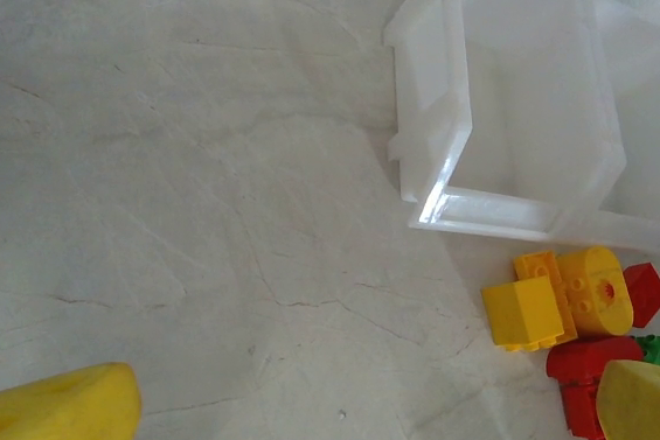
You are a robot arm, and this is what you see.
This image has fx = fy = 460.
**If I want to set a napkin beside the red studded plastic brick seen at [648, 294] on the side away from the yellow brick seen at [522, 308], which side of the red studded plastic brick seen at [648, 294] is that in the image, left or right?**
right

**Suppose the yellow brick seen at [522, 308] is to be moved into the red studded plastic brick seen at [648, 294]'s column of the photo. Is the needed shift toward the left?**
no

